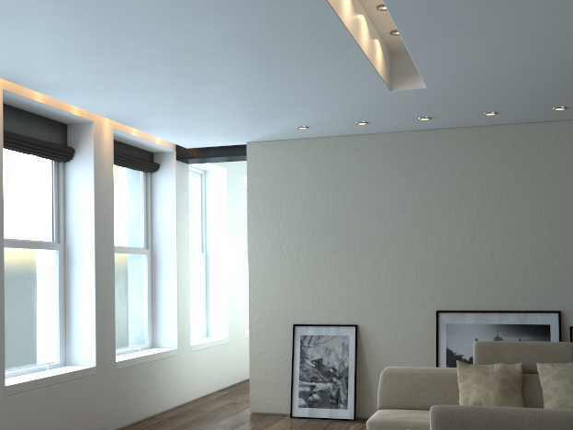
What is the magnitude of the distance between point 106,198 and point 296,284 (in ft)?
7.46

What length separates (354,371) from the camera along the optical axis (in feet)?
27.8

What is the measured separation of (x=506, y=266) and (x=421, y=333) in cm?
107

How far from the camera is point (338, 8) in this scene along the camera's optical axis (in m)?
4.79

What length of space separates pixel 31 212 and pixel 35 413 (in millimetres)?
1840

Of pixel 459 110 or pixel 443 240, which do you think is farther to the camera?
pixel 443 240

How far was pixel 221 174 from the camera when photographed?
446 inches

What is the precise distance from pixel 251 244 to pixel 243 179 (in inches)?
144

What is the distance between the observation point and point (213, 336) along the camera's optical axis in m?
11.2

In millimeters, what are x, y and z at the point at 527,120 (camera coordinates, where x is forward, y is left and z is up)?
(8200, -2349, 912)

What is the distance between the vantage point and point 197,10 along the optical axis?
15.1 ft

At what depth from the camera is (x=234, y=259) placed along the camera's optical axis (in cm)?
1149

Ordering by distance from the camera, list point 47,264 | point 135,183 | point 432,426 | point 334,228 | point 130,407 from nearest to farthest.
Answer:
1. point 432,426
2. point 47,264
3. point 130,407
4. point 334,228
5. point 135,183

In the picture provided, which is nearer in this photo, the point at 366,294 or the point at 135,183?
the point at 366,294

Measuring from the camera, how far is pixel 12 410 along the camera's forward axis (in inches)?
245

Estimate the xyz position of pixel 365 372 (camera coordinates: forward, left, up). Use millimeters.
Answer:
(8544, -824, -1657)

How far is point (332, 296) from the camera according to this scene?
869 cm

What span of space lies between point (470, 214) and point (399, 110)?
59.2 inches

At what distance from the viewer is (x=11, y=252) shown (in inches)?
271

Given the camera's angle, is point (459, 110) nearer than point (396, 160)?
Yes

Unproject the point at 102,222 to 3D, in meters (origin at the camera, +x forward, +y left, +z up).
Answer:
(7.80, 1.78, -0.07)

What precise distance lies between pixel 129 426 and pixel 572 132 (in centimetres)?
526

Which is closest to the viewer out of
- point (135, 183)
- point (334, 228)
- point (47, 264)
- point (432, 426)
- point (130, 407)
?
point (432, 426)
